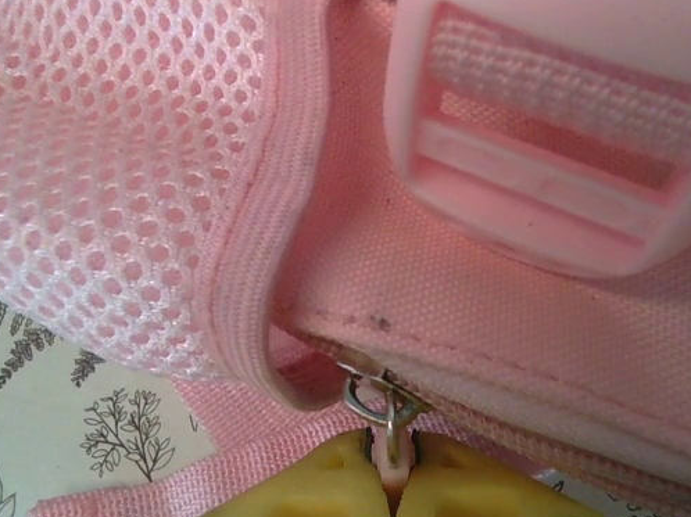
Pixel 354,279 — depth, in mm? 63 millimetres
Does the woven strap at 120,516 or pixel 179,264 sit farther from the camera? The woven strap at 120,516
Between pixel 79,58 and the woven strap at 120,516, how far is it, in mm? 84 millimetres
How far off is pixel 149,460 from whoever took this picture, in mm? 114 millimetres
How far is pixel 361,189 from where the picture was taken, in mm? 65 millimetres
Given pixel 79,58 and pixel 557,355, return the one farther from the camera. Pixel 79,58
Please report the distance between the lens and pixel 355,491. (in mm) 71 millimetres
